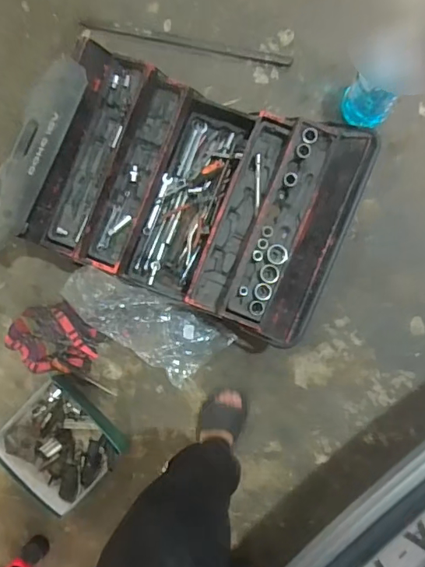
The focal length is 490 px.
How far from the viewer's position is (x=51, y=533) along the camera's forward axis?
128.3 cm

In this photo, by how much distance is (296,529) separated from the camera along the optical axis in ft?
4.050

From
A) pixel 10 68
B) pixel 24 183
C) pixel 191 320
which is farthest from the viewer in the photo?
pixel 10 68

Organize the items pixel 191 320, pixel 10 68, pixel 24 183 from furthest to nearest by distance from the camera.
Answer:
pixel 10 68
pixel 191 320
pixel 24 183

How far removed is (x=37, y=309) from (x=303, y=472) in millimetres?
819

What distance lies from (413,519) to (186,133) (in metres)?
0.987

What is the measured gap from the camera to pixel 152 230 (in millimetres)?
1263

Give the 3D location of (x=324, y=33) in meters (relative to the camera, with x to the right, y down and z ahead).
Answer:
(0.281, -0.626, 1.287)

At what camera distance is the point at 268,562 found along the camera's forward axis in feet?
4.004

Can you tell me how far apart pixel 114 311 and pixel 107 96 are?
513 millimetres

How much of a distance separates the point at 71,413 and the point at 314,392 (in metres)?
0.637

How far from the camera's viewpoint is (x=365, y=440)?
123.6 centimetres

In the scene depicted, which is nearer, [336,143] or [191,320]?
[336,143]

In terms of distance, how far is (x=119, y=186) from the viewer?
118.8 centimetres

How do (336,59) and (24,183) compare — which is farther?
(336,59)

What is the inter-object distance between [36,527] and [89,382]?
0.439 metres

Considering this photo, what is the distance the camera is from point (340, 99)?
1274mm

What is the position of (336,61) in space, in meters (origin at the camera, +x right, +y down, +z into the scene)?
(0.310, -0.552, 1.279)

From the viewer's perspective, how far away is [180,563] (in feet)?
1.666

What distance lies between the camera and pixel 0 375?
1.309m

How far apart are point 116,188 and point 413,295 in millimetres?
781

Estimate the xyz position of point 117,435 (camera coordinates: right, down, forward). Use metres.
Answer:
(-0.250, 0.401, 1.269)
